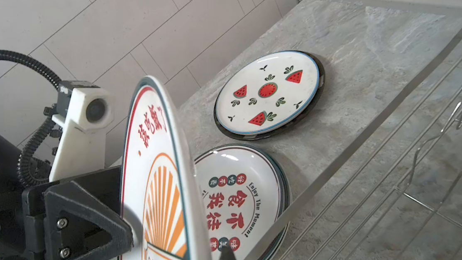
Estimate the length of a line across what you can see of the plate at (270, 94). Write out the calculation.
Real span: about 21.5 cm
Edge pixels: (214, 118), (323, 71)
Span in the image = sqrt((323 - 214)^2 + (118 - 71)^2) = 119 px
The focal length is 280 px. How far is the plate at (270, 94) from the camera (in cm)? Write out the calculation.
Depth = focal length * real span / span in the image = 280 * 21.5 / 119 = 50.6 cm
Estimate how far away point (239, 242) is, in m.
0.375
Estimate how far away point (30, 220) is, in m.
0.216
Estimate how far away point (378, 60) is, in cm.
48.0
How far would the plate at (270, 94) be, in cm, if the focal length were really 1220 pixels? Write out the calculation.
Depth = focal length * real span / span in the image = 1220 * 21.5 / 119 = 220.4 cm
